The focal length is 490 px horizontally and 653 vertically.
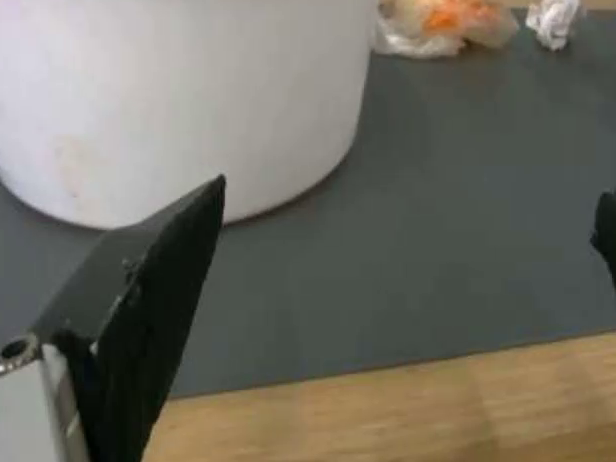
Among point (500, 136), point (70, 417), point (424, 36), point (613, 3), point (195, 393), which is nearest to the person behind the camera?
point (70, 417)

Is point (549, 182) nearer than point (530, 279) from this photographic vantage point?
No

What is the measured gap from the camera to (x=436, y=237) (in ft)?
0.732

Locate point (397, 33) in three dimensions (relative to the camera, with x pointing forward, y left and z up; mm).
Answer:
(390, -74, 122)

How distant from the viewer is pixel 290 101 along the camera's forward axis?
0.722ft

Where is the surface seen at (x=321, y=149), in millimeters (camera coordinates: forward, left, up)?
(248, -7, 31)

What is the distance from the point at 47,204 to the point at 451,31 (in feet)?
0.993

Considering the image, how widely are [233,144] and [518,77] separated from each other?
0.263m

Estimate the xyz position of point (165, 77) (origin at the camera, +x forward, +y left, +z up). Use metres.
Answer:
(0.193, 0.054, 0.044)

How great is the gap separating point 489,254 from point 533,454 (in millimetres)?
77

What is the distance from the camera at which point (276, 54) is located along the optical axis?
0.204m

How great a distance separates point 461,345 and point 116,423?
0.126m

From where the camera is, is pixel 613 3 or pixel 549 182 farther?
pixel 613 3

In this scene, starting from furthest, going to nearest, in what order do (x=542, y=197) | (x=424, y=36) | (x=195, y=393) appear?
1. (x=424, y=36)
2. (x=542, y=197)
3. (x=195, y=393)

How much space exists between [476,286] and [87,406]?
157mm

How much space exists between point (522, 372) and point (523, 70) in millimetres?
277

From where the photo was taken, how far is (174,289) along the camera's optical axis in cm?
10.9

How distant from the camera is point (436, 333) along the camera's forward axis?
0.593 ft

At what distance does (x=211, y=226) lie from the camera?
127mm

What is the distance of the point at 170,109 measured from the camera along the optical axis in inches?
7.91

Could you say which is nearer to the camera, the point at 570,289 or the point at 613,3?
the point at 570,289

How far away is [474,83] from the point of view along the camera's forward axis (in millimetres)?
359

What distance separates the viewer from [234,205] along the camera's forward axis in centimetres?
22.9
